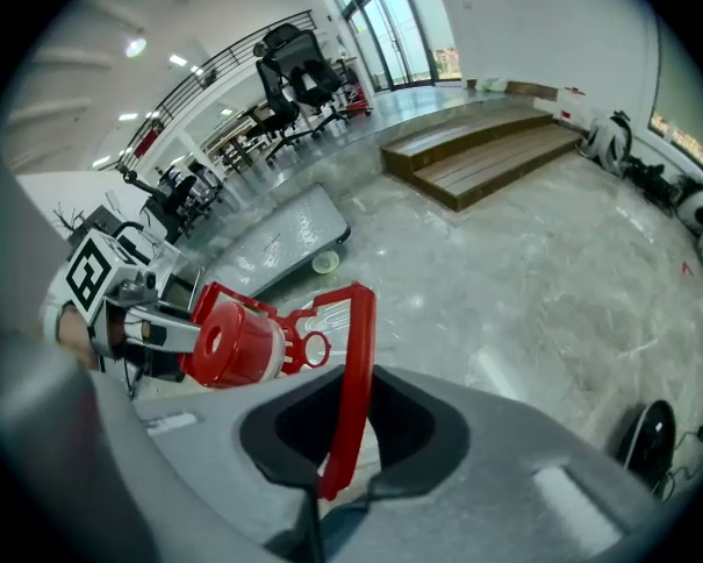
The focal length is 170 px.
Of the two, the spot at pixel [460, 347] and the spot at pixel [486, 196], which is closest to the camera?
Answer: the spot at pixel [460, 347]
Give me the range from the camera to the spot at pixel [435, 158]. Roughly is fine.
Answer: 81 centimetres
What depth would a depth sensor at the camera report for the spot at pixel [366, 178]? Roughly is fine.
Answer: 113 centimetres
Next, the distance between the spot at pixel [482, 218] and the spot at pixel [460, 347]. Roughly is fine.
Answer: 58 centimetres
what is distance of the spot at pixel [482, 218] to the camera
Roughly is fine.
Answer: 64 centimetres
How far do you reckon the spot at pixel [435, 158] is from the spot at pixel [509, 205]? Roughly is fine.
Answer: 48 centimetres
